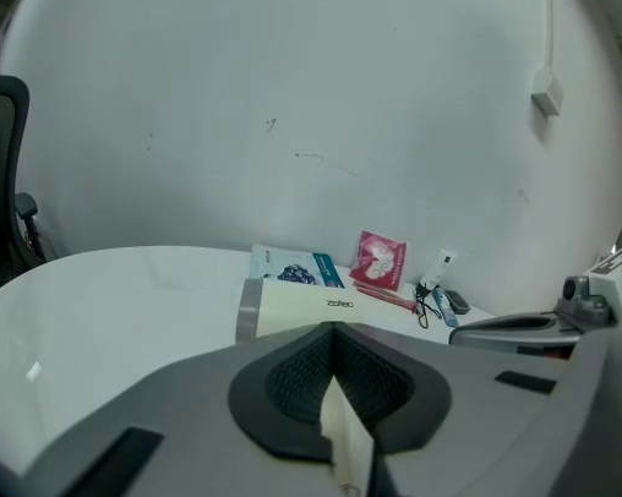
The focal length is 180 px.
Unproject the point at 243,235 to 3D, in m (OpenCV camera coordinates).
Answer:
(-0.128, -0.023, 0.340)

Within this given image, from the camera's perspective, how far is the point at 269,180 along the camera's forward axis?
0.296 m

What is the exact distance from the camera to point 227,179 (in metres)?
0.295

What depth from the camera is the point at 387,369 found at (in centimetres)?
6.3

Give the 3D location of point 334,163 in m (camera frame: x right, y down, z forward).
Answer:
(0.038, -0.139, 0.281)

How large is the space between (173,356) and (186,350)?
0.014 m

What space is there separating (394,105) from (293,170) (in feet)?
0.662

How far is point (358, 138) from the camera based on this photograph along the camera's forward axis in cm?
26.1

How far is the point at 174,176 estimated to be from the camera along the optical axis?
0.962 feet

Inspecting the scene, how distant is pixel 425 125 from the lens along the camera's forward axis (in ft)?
0.788

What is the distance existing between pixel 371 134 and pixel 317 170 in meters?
0.108

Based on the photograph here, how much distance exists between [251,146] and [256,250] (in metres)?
0.172

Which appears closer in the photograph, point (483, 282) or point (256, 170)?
point (256, 170)

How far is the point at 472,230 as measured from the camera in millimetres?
326

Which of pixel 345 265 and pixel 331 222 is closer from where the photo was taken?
pixel 331 222

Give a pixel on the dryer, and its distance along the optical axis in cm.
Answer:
[303, 312], 15.4 cm

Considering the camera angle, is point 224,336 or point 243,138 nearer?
point 224,336

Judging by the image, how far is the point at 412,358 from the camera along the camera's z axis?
0.060 meters
